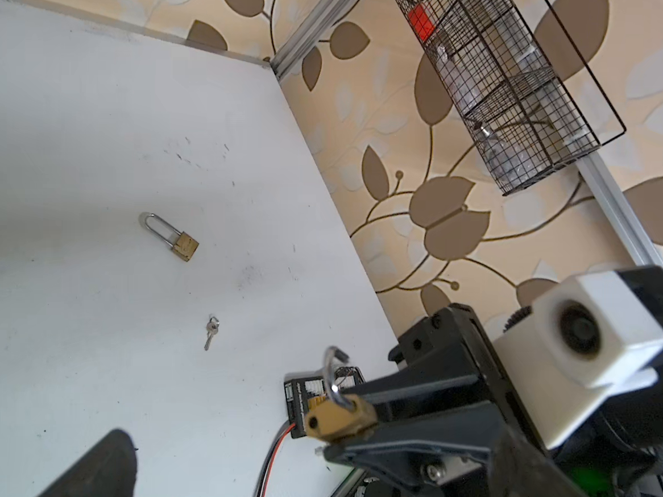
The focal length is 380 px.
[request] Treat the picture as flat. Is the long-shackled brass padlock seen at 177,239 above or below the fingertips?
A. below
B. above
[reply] B
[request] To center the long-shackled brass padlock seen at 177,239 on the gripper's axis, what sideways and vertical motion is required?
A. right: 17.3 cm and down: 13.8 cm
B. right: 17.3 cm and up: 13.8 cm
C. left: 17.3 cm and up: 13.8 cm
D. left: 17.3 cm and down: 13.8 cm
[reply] D
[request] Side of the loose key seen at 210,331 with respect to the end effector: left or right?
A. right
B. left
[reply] B
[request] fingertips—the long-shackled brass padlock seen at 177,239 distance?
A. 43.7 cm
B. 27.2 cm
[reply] A
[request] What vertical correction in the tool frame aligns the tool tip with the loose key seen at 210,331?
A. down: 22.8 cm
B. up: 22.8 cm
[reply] A
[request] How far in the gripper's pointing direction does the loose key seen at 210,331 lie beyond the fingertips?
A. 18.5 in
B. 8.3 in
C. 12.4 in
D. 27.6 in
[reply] C
